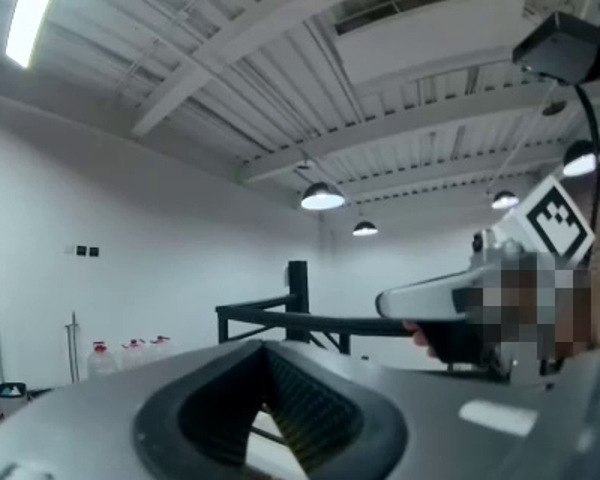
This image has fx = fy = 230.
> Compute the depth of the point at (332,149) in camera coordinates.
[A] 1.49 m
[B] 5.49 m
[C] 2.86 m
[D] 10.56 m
C
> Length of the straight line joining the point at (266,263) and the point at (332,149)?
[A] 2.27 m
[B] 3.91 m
A
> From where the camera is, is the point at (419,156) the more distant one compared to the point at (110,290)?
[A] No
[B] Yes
B
